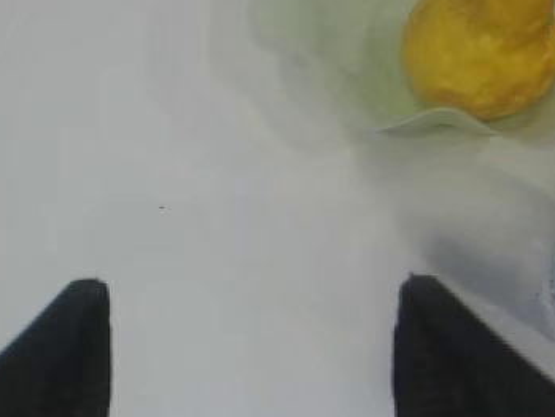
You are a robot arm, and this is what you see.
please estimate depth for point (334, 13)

0.440 metres.

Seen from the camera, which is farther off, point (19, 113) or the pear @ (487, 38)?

Point (19, 113).

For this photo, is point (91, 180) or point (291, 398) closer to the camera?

Point (291, 398).

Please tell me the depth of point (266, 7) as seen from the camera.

0.392 metres.

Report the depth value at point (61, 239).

0.386 metres.

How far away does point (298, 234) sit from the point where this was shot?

0.375 metres.

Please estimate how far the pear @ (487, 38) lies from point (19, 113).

0.253 metres.

